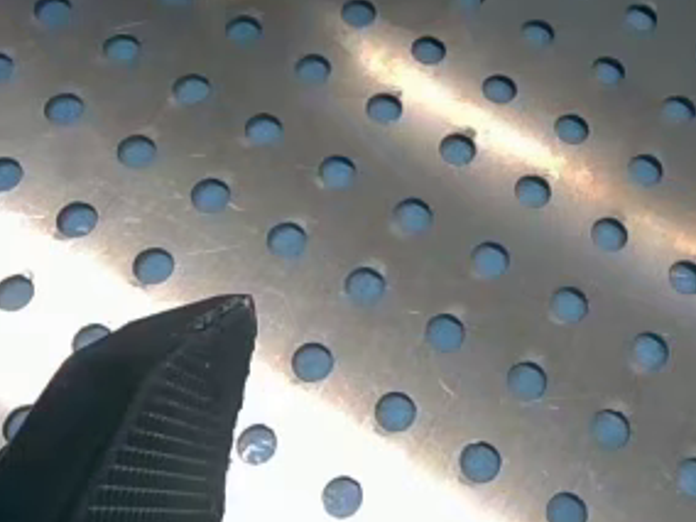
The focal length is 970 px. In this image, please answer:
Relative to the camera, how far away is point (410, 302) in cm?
16.7

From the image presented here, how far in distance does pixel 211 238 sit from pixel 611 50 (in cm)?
8.9

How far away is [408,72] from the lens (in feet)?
0.61

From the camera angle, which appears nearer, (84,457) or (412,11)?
(84,457)

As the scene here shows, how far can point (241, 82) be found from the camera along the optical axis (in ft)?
0.60

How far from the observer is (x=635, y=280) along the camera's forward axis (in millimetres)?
170

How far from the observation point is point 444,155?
179 mm

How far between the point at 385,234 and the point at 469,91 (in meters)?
0.04

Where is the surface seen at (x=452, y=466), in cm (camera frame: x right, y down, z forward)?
(1.7, 3.3, 15.6)

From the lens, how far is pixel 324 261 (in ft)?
0.56

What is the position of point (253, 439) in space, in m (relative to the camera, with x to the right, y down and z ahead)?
(-0.015, 0.028, 0.158)

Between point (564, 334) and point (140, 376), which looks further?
point (564, 334)

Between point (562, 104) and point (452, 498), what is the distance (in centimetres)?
7.9

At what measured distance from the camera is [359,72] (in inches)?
7.30

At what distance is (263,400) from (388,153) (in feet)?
0.17

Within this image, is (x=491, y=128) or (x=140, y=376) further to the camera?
(x=491, y=128)

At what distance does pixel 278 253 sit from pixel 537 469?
5.7 centimetres

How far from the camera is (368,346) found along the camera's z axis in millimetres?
164

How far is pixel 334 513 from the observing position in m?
0.15

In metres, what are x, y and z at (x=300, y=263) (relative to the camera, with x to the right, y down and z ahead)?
(-0.008, 0.000, 0.169)
